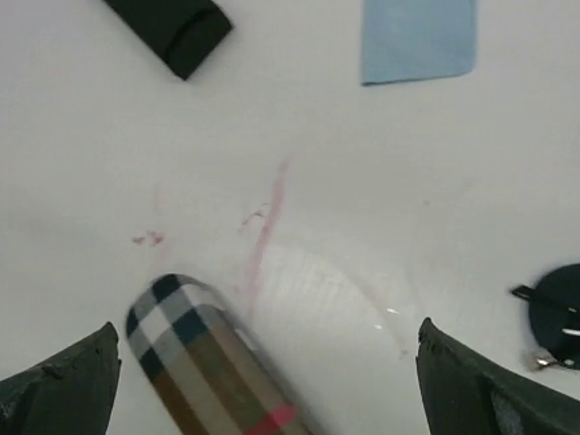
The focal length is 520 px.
The forward distance from the fingertips along the gripper's pointing direction to the light blue cloth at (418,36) is 24.2 centimeters.
The plaid case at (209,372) is at a depth of 29.3 centimeters.
Taken left-right from the claw, the plaid case is located 3.8 centimeters left.
Relative to my fingers, the light blue cloth is on my right.
